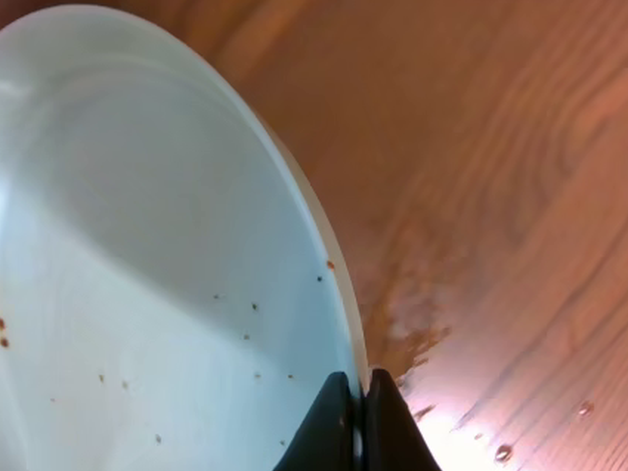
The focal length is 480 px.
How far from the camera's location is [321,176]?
0.850 ft

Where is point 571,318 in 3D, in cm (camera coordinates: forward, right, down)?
(27.9, 15.6, 5.0)

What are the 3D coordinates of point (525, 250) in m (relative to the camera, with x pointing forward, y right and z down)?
(0.273, 0.125, 0.009)

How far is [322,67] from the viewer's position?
0.845ft

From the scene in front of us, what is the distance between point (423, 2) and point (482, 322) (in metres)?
0.185

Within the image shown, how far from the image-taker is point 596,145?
276 mm

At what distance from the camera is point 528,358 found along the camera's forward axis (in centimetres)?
27.6

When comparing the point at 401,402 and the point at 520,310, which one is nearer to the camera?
the point at 401,402

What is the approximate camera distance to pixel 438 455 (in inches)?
10.72

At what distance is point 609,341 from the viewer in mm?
282

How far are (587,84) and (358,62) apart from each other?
14.0 cm

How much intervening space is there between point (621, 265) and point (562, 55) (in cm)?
13.3

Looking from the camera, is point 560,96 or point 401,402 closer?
point 401,402

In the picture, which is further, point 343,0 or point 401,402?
point 343,0

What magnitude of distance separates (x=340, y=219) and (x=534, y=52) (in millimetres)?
150

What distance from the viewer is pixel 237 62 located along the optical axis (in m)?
0.253

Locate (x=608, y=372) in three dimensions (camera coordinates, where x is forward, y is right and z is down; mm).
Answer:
(283, 183, 86)

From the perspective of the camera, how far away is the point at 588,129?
27.5 cm

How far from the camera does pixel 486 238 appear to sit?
10.65 inches

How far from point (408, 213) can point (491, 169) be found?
0.183 ft

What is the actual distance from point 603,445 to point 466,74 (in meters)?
0.243
